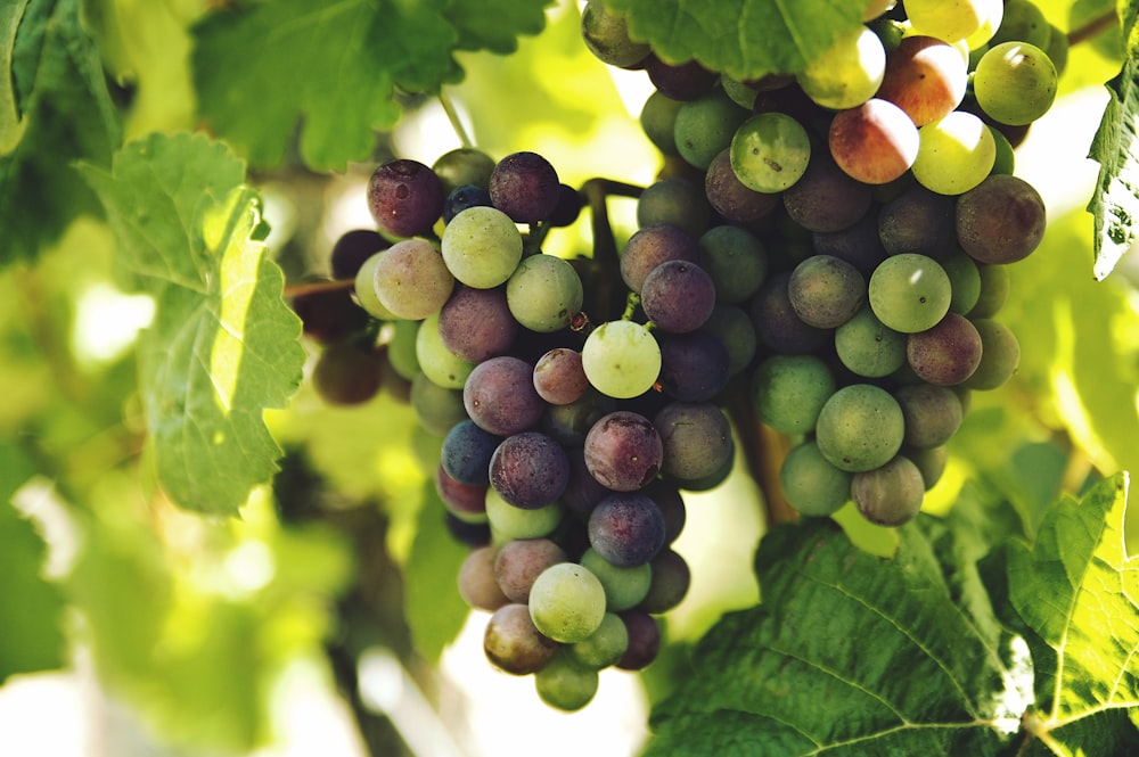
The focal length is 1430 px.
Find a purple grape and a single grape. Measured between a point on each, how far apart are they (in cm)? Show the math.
Purple grape: pixel (623, 451), depth ≈ 24.0 cm
Single grape: pixel (874, 141), depth ≈ 23.1 cm
Offset in the image plane ≈ 6.4 cm
Depth offset = 24.0 - 23.1 = 0.9 cm
Straight-line distance = √(offset in the image plane² + depth offset²) = √(6.4² + 0.9²) = 6.5 cm
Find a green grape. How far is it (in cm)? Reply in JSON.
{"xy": [909, 293], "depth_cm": 23.9}
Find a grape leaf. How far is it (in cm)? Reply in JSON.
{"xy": [203, 314], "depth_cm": 28.2}
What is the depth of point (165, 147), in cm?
28.8
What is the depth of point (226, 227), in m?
0.274
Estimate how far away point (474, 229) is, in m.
0.246
